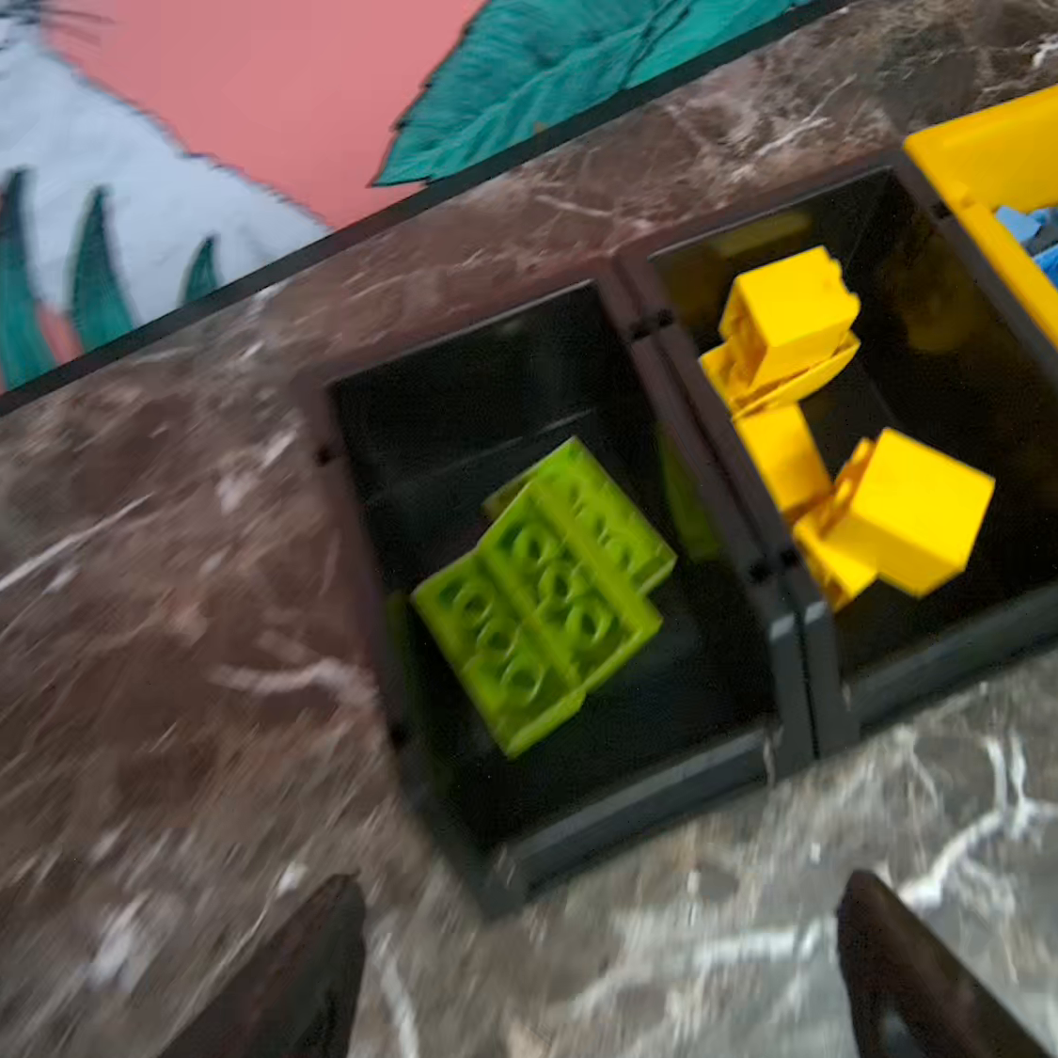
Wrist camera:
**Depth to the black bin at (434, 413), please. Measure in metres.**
0.251 m

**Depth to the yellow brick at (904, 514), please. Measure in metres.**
0.206 m

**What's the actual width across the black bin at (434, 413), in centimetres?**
11.7 cm

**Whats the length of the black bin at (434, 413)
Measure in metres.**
0.175 m

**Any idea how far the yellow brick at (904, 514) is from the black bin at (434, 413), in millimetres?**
175 mm

